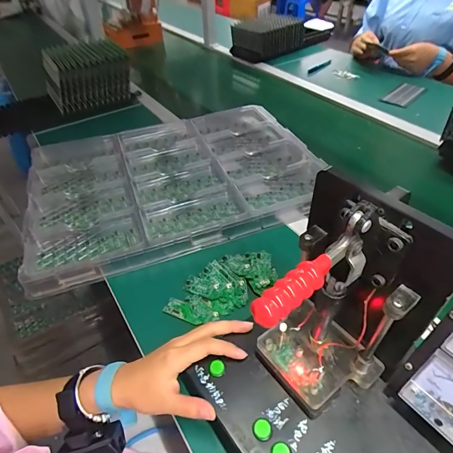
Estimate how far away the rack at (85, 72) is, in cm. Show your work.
Endpoints: (46, 83), (130, 67)
Real size: about 24.6 cm
Size in pixels = sqrt((130 - 46)^2 + (83 - 67)^2) = 86 px
Focal length: about 330 px
Depth = focal length * real size / size in pixels = 330 * 24.6 / 86 = 94.4 cm
